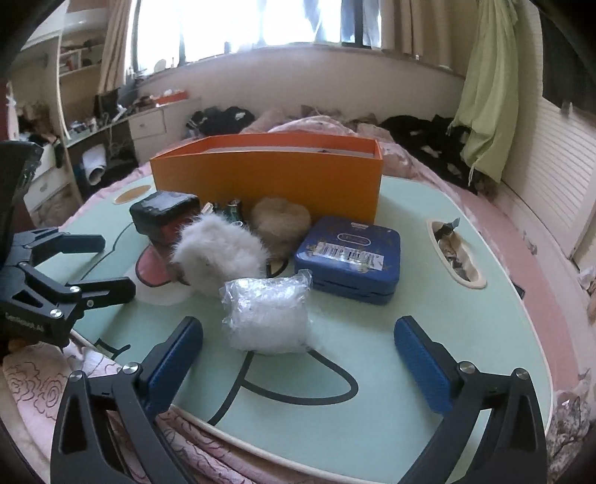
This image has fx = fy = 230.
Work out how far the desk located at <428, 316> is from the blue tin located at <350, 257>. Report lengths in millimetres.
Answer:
about 63 millimetres
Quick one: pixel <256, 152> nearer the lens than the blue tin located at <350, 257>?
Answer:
no
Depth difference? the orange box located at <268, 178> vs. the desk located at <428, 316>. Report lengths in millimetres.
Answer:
about 55 millimetres
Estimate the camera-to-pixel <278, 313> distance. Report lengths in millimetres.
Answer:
about 95 millimetres
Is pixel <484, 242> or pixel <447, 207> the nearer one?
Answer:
pixel <484, 242>
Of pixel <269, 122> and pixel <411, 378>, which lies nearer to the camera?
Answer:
pixel <411, 378>
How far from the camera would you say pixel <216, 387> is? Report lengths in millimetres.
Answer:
about 92 millimetres
